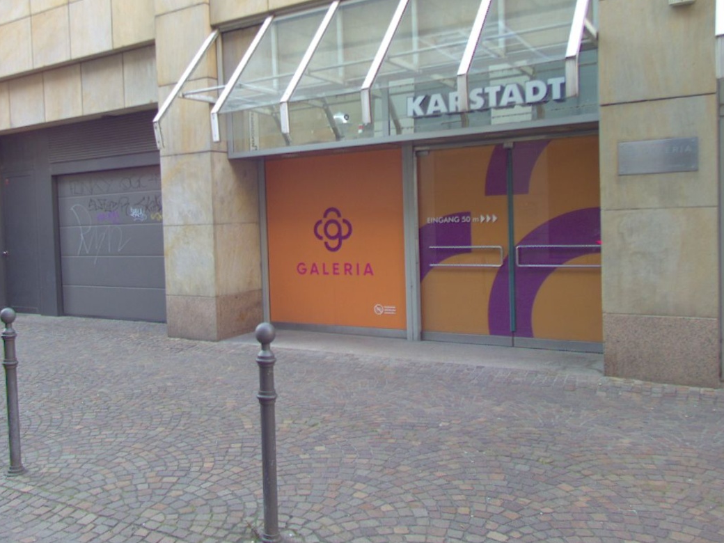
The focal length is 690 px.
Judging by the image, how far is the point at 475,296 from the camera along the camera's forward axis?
8197 mm

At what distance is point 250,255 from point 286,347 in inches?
59.2

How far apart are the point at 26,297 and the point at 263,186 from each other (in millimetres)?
5063

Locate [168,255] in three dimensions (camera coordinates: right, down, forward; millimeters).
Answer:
(-2532, -199, 8796)

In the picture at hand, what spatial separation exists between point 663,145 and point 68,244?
8.53 m

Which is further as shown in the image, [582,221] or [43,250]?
[43,250]

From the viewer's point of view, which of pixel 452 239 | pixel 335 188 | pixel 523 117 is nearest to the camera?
pixel 523 117

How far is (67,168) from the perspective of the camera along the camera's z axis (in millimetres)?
10525

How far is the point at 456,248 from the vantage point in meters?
8.25

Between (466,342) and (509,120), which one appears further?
(466,342)

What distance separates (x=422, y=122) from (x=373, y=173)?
1213 millimetres

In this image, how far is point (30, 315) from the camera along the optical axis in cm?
1113

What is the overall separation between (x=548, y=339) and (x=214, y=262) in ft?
12.8

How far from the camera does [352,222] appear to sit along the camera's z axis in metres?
8.78

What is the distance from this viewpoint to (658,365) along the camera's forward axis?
21.3 ft

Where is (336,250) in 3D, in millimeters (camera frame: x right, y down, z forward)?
(-341, -263, 8930)

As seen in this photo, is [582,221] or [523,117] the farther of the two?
[582,221]

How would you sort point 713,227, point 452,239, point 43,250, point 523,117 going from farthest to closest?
point 43,250 → point 452,239 → point 523,117 → point 713,227

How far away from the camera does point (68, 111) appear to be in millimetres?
9783

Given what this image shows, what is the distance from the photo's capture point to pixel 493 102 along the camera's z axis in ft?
23.2

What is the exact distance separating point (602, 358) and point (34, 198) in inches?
344

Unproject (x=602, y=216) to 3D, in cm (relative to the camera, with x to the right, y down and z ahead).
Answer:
(240, -55, 758)

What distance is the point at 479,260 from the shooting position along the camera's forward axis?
26.8ft
